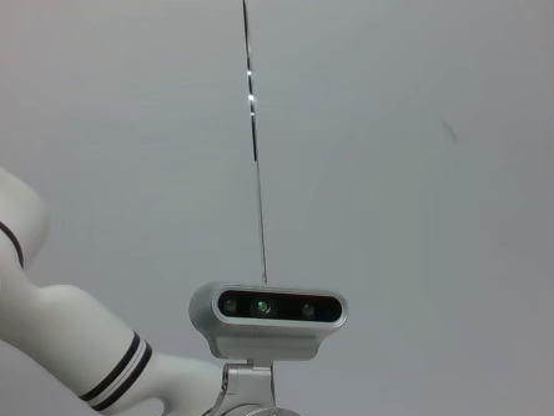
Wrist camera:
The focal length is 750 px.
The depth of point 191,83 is 870mm.
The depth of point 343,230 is 883mm.
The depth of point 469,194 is 905mm.
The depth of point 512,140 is 915mm.
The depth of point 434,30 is 910mm.
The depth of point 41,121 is 845mm.
